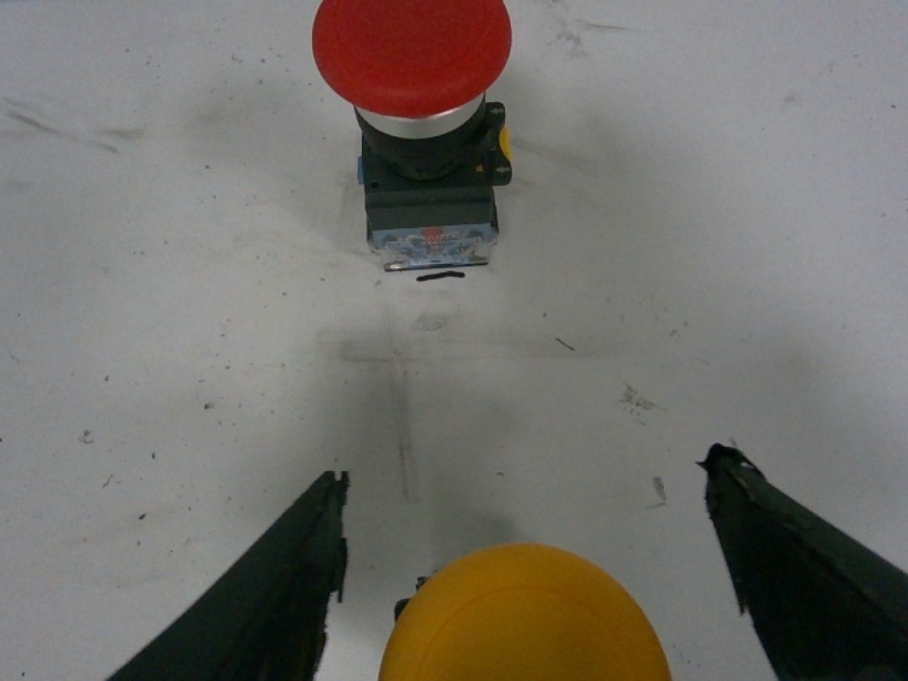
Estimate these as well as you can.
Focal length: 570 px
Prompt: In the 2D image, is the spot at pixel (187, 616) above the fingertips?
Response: No.

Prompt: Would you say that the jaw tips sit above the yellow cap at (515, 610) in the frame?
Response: Yes.

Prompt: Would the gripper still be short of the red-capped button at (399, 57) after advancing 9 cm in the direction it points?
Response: No.

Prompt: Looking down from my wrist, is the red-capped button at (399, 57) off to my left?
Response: Yes.

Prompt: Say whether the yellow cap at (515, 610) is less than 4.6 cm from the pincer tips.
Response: Yes.

